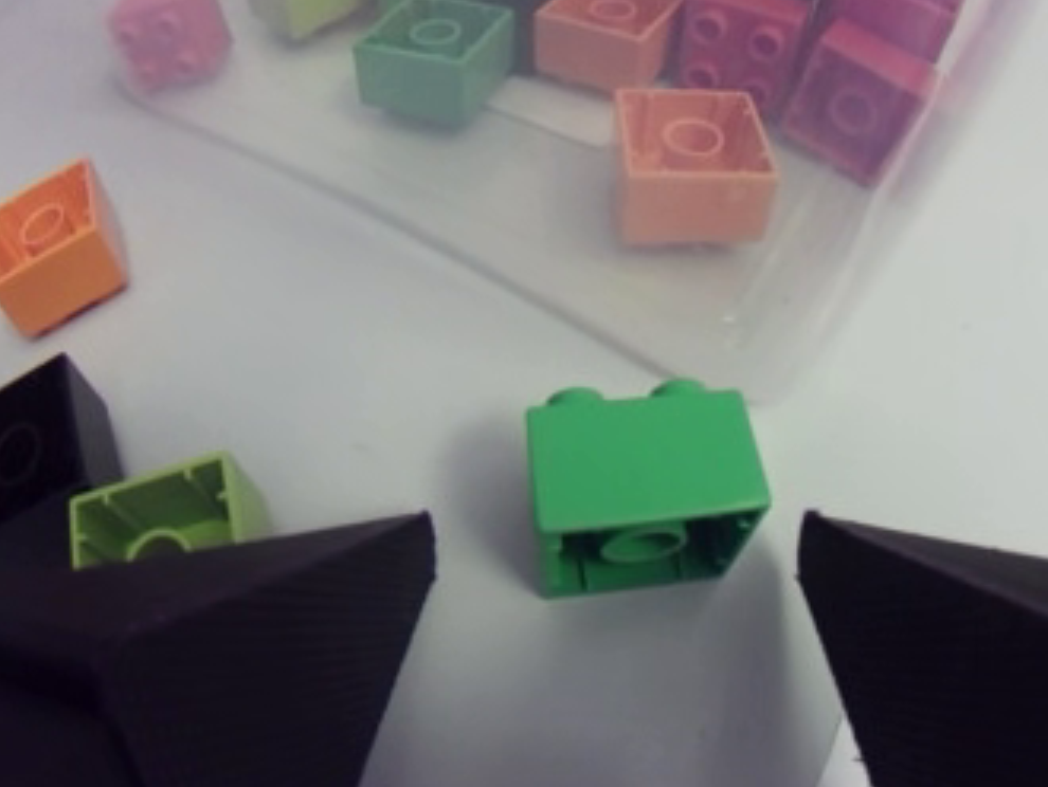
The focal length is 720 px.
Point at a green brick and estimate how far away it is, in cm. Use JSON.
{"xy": [646, 483], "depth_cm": 9.4}
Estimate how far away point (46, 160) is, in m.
0.17
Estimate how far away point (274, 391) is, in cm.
13.2
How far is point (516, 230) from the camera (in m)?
0.14
